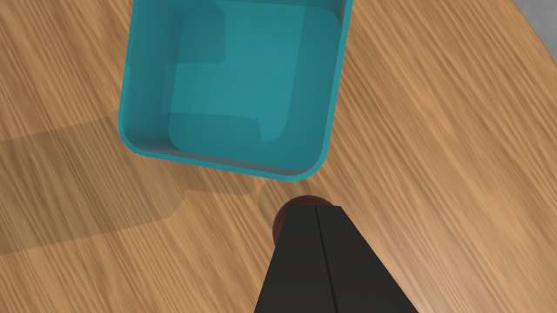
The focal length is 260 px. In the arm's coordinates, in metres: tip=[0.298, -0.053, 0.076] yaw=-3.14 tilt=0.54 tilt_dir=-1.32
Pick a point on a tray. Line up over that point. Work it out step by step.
Tray: at (234, 83)
Going straight down, the gripper lands at: (315, 183)
Offset right in the image ≈ -0.057 m
Offset up in the image ≈ 0.067 m
Image right, in the arm's axes = (cos(yaw), sin(yaw)) = (cos(-3.14), sin(-3.14)) = (-1.000, -0.002)
Image up, in the arm's axes = (-sin(yaw), cos(yaw)) = (0.002, -1.000)
Move = offset right × image right + offset up × image up = -0.057 × (-1.000, -0.002) + 0.067 × (0.002, -1.000) = (0.057, -0.067) m
Target = tip + move = (0.298, -0.053) + (0.057, -0.067) = (0.355, -0.120) m
Length of the move = √(0.057² + (-0.067)²) = 0.088 m
Already lined up (within 0.02 m)? 0.088 ≥ 0.02, so no
